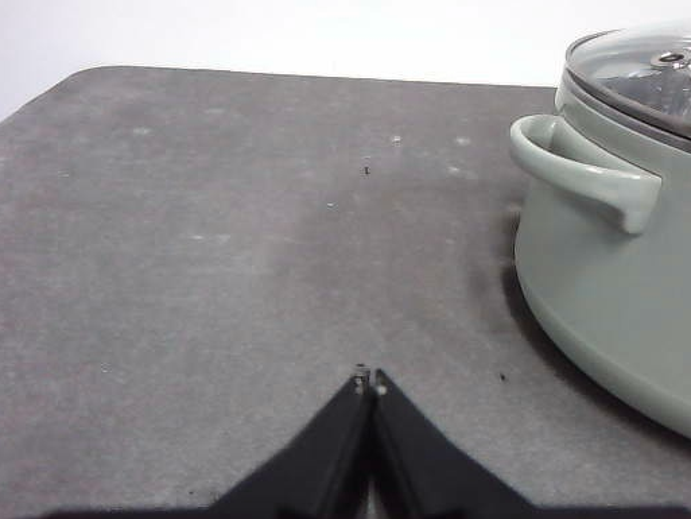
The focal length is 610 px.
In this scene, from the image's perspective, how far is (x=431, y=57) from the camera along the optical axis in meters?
0.759

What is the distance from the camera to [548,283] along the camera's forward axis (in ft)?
0.969

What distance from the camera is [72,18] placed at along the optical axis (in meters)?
0.745

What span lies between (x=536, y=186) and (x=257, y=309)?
16.7cm

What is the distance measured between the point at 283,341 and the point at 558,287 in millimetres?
143

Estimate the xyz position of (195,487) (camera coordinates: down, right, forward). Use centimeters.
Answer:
(9.2, -6.0, 24.8)

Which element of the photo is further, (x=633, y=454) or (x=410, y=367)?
(x=410, y=367)

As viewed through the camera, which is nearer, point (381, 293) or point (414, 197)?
point (381, 293)

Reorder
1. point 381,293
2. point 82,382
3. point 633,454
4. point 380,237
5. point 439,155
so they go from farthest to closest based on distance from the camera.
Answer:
1. point 439,155
2. point 380,237
3. point 381,293
4. point 82,382
5. point 633,454

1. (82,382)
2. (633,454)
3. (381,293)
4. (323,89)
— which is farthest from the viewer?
(323,89)

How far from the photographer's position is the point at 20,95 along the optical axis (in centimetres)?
79.1

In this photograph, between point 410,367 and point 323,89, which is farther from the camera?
point 323,89

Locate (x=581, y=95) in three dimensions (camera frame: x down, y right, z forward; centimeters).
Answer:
(-7.2, 10.3, 26.6)

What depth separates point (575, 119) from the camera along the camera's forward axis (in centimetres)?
26.9

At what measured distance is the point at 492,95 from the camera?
719 millimetres

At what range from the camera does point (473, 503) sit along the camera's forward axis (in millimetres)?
78

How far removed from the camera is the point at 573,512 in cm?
5.6

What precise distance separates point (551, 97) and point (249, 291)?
505 millimetres

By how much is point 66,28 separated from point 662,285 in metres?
0.745

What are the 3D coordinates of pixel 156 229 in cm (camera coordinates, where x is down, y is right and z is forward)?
(-2.0, -12.9, 42.5)

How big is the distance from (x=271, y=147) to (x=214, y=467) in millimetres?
358

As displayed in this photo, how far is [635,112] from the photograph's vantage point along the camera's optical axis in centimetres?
23.4

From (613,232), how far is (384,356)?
0.428ft
